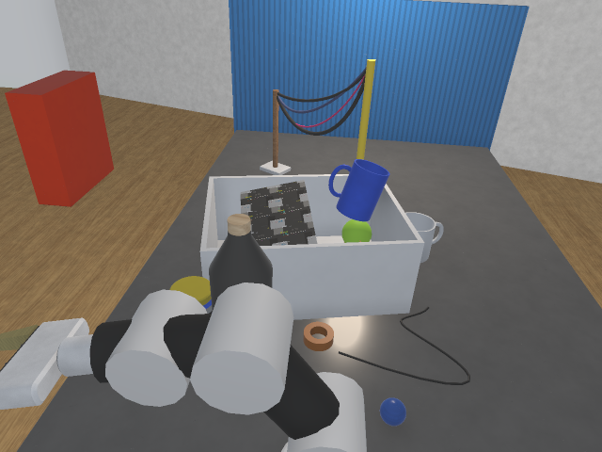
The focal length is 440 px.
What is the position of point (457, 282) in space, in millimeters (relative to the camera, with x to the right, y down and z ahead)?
(349, 125, 985)

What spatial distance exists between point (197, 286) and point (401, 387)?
37.6cm

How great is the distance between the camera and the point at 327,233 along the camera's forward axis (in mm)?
1117

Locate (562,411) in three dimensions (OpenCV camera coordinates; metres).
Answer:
(0.420, 0.296, 0.709)

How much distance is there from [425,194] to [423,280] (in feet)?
1.433

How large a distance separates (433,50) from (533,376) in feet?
3.886

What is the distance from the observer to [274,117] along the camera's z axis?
135.8 cm

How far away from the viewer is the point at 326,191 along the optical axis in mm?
1055

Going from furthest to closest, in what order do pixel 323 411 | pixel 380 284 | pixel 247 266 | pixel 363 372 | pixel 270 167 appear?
pixel 270 167 > pixel 380 284 > pixel 363 372 > pixel 247 266 > pixel 323 411

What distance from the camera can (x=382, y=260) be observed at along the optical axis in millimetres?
813

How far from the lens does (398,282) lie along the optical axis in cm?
84.7

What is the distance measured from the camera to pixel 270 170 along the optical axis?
4.686 ft

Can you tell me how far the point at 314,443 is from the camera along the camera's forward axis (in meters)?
0.479

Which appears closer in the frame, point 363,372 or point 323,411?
point 323,411

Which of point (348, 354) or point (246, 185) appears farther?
point (246, 185)

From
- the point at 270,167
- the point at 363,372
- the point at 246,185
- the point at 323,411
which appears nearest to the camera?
the point at 323,411

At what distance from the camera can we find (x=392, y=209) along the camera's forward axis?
943 mm

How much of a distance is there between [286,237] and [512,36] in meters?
1.206

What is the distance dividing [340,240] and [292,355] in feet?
2.125

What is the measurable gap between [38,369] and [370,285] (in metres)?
0.551

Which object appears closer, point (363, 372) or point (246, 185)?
point (363, 372)

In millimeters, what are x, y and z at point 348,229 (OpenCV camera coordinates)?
(104, 7, 966)

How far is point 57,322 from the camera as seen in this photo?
1.918 ft
